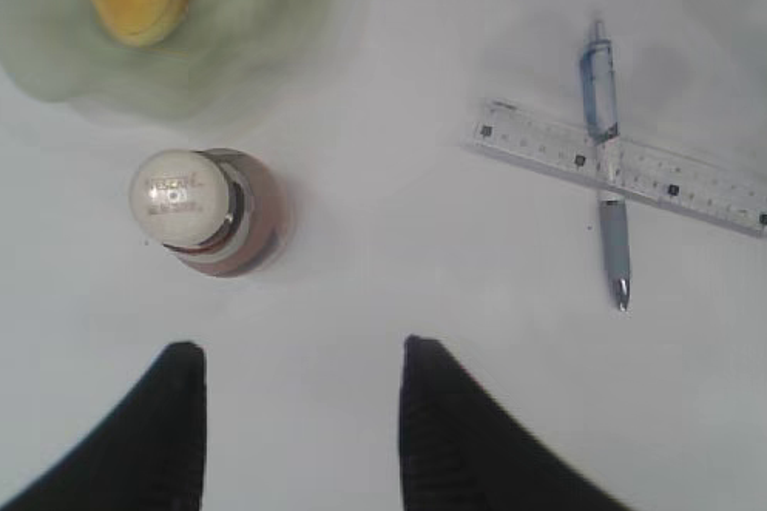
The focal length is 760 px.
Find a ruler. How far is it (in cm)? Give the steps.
Position in the image: (727, 198)
Edges: (620, 194), (636, 142)
Apparent size = sqrt((636 - 620)^2 + (194 - 142)^2) = 54 px
Actual size ≈ 2.8 cm
Depth = focal length * actual size / apparent size = 760 * 2.8 / 54 = 39.4 cm
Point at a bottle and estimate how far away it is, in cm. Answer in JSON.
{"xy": [213, 204], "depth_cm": 24.9}
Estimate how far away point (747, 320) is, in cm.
38.8
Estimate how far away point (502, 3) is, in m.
0.409
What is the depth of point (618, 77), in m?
0.402
